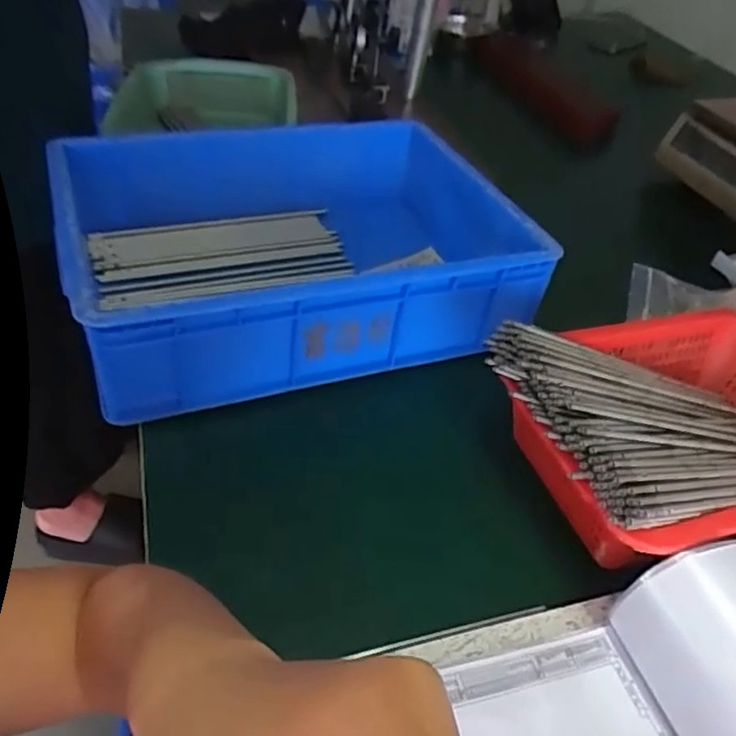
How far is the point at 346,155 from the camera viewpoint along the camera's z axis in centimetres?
70.0

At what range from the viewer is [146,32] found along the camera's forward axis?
101.5 cm

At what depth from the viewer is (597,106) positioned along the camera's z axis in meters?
0.995

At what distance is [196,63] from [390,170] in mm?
309

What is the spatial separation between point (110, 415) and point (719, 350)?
1.686 feet

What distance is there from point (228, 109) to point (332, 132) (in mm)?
241

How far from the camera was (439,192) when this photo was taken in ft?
2.248

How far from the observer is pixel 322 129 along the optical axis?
2.232ft

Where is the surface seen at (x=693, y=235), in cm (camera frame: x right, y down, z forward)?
(45.3, -18.4, 90.1)

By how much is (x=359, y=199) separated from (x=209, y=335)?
320mm

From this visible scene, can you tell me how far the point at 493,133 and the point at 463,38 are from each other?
253 mm

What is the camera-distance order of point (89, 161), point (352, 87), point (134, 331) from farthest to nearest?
point (352, 87)
point (89, 161)
point (134, 331)

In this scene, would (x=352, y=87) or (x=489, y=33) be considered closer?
(x=352, y=87)

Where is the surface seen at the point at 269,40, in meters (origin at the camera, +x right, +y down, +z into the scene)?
(-0.154, -0.512, 1.010)

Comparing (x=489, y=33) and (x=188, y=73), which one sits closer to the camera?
(x=188, y=73)

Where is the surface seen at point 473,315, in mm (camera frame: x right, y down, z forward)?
(95, -47, 584)

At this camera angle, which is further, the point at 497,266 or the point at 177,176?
the point at 177,176

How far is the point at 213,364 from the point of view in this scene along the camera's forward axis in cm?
49.0

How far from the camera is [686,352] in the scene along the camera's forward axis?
0.568 metres

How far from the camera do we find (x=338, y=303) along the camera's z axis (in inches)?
19.93

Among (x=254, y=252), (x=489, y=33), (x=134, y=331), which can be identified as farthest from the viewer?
(x=489, y=33)

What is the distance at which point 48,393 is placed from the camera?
0.920 meters

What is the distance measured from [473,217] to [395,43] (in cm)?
39.7
